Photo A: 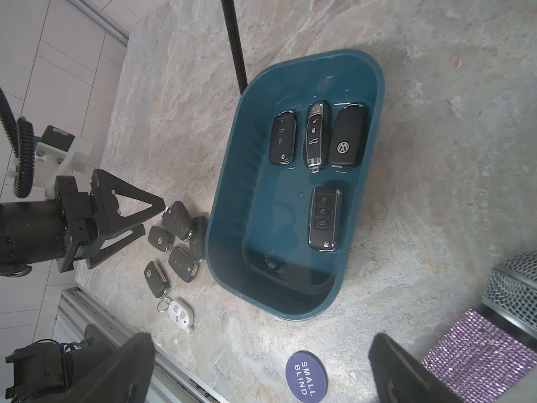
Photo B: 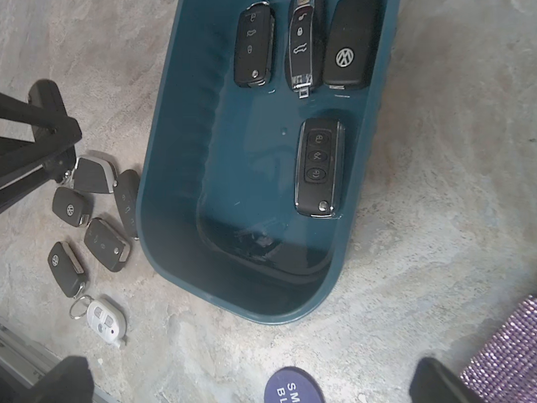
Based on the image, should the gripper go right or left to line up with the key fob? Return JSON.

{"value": "right"}

